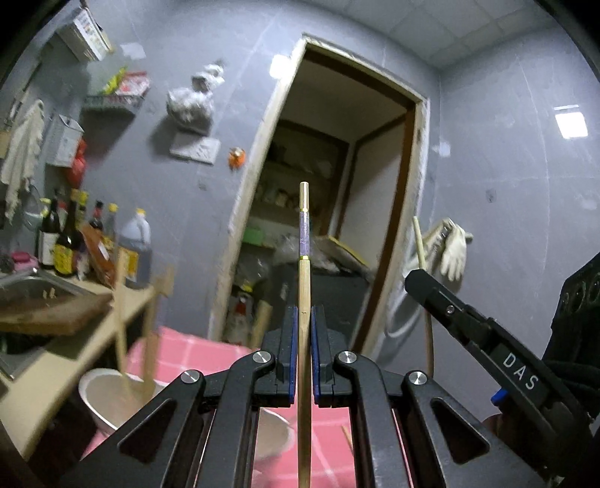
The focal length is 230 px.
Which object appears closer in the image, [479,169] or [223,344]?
[223,344]

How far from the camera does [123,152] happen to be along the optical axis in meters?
0.599

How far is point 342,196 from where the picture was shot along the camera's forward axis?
2.097 m

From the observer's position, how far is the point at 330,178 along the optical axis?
7.105 ft

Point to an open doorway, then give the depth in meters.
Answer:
[330,225], 2.141 meters

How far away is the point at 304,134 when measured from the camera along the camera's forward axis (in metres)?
2.059

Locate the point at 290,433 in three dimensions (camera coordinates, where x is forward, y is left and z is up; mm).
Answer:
(153, 10, -154)

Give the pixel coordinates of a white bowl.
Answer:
(94,394)

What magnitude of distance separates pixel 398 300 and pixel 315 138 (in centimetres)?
183.6

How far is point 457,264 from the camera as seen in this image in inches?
28.15

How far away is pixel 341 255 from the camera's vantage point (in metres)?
1.363

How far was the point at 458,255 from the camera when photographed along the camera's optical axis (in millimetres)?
717

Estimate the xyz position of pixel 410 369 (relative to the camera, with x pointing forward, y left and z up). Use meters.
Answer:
(0.866, -0.492, -0.524)

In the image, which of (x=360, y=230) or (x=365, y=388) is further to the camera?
(x=360, y=230)

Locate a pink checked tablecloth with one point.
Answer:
[210,349]

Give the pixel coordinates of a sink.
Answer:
(26,289)

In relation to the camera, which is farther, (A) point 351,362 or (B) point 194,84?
(B) point 194,84

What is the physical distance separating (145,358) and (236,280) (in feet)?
6.277

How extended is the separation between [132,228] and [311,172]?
1.809 meters

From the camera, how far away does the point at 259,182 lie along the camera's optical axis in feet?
6.593

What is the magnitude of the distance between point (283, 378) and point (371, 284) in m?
1.384
